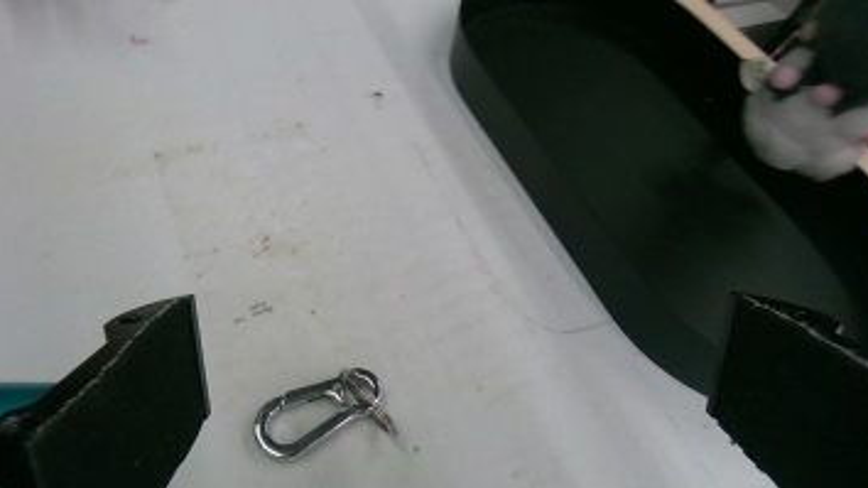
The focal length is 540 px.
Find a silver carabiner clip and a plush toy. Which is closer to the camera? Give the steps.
Silver carabiner clip: at (351, 391), depth ≈ 19.9 cm
Plush toy: at (834, 101), depth ≈ 22.7 cm
Comparison: 19.9 < 22.7
Closer: silver carabiner clip
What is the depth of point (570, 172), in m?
0.277
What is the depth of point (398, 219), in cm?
24.9
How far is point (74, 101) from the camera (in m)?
0.264
